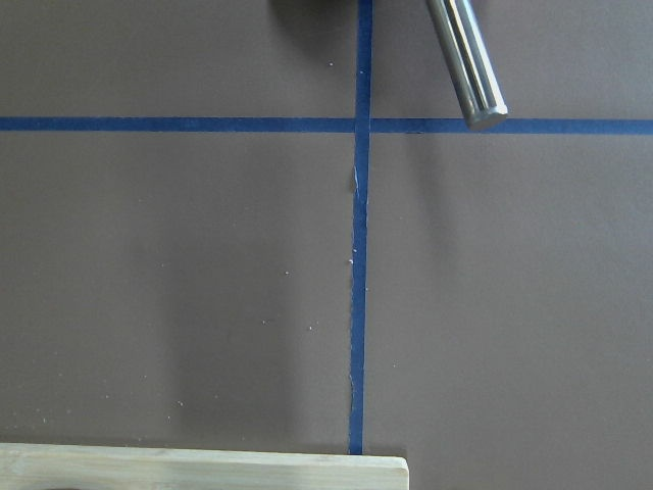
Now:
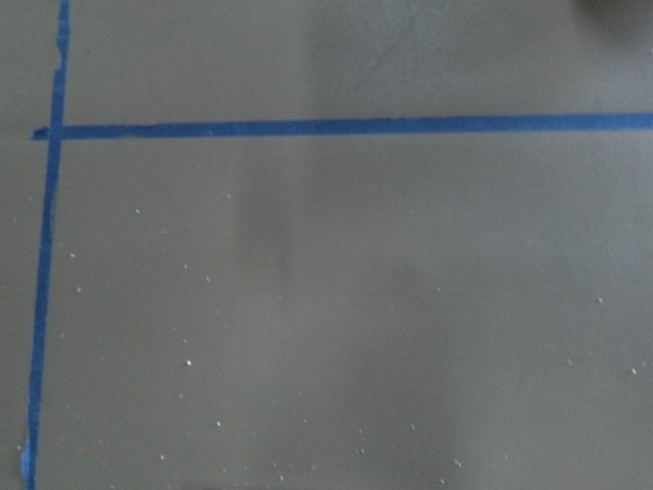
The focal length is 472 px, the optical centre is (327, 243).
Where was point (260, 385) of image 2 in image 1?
[20, 347]
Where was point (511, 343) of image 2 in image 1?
[219, 308]
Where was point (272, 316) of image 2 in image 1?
[27, 290]
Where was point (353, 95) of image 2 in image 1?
[88, 95]
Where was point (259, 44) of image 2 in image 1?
[4, 44]
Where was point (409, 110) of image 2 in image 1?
[136, 110]
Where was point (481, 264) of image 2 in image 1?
[195, 244]
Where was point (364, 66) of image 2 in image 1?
[97, 69]
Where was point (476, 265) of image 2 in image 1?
[192, 245]
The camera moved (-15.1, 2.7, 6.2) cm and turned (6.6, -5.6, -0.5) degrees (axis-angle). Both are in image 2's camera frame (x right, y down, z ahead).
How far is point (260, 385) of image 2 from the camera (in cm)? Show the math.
Same point in image 1: (20, 347)
Lens distortion: small
Corrected for the turn = (20, 347) rotated by (-6.6, 5.6, 0.5) degrees = (73, 396)
Shift in x = 73 - 260 = -187 px
Pixels from centre = 73 - 327 = -254 px
Depth = (focal length · move right - pixels from centre · move ahead) / shift = (472 · (-15.1) - (-254) · 6.2) / (-187) = (-7127.2 - (-1574.8)) / (-187) = -5552.4 / (-187) = 29.7 cm
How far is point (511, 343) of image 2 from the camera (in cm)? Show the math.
Same point in image 1: (219, 308)
Lens distortion: small
Corrected for the turn = (219, 308) rotated by (-6.6, 5.6, 0.5) degrees = (264, 362)
Shift in x = 264 - 511 = -247 px
Pixels from centre = 264 - 327 = -63 px
Depth = (focal length · move right - pixels from centre · move ahead) / shift = (472 · (-15.1) - (-63) · 6.2) / (-247) = (-7127.2 - (-390.6)) / (-247) = -6736.6 / (-247) = 27.3 cm
